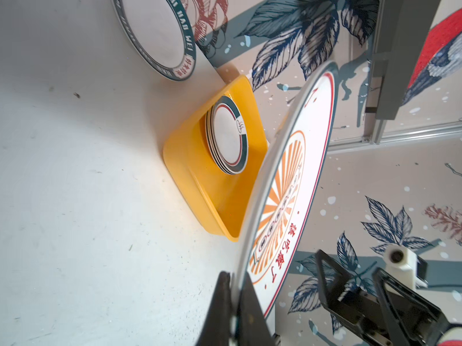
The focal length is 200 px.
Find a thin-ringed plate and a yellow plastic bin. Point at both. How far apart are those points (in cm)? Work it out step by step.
Thin-ringed plate: at (155, 23), depth ≈ 34.7 cm
Yellow plastic bin: at (186, 143), depth ≈ 28.5 cm
Gap in the image plane ≈ 21.9 cm
Depth gap = 34.7 - 28.5 = 6.2 cm
Straight-line distance = sqrt(gap in the image plane^2 + depth gap^2) = sqrt(21.9^2 + 6.2^2) = 22.8 cm
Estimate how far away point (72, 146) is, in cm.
22.0
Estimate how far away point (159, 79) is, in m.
0.345
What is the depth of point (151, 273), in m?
0.295
